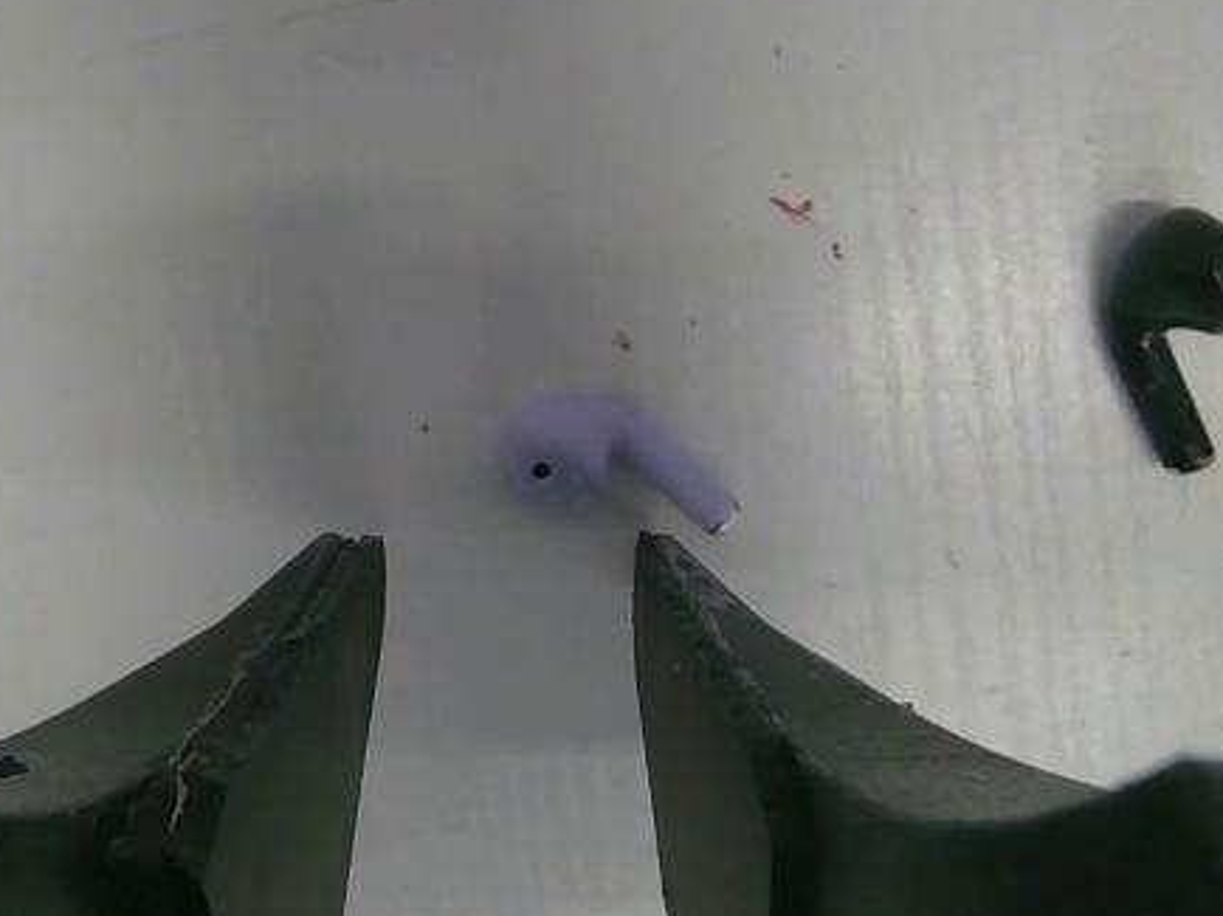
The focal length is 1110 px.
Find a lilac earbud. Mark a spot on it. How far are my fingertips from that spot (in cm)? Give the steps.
Where the fingertips would meet: pixel (500, 557), depth: about 14.9 cm
Lilac earbud: pixel (565, 438), depth: about 14.9 cm
Ahead = object depth - fingertip depth = 14.9 - 14.9 = 0.0 cm
Right of the fingertips: about 0.9 cm
Down from the fingertips: about -1.6 cm
Straight-line distance = sqrt(ahead^2 + right^2 + down^2) = sqrt(0.0^2 + 0.9^2 + (-1.6)^2) = 1.8 cm
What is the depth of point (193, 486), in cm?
15.8
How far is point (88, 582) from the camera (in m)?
0.163
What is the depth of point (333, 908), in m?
0.118
